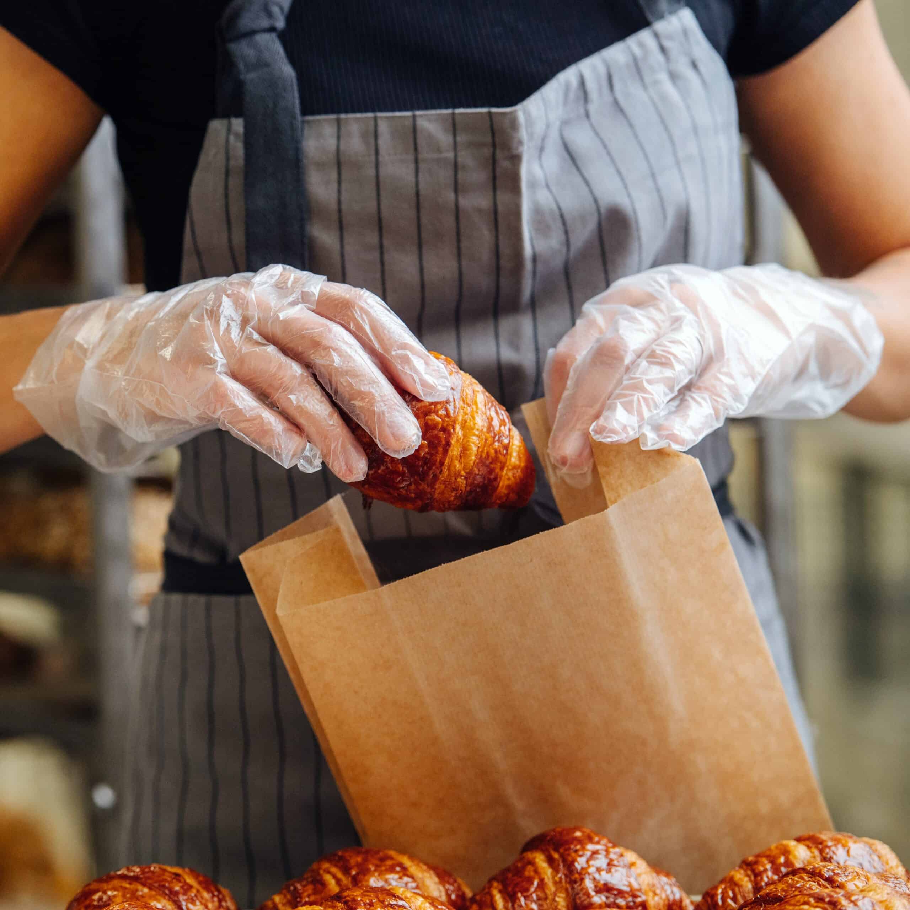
- how wide would u say the brown paper bag at (553, 680) is
Answer in cm. Answer in JSON.
- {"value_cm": 20}
- Tell me if the croissant held in hand at (453, 454) would slide into a 10 centimetres opening without touching the sides. Answer in JSON.
- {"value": true}
- I want to know how far the brown paper bag at (553, 680) is from the croissant held in hand at (453, 454). Answer in cm. Answer in JSON.
- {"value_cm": 11}
- What distance is the croissant held in hand at (453, 454) from the camera at in cm? Answer in JSON.
- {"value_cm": 59}
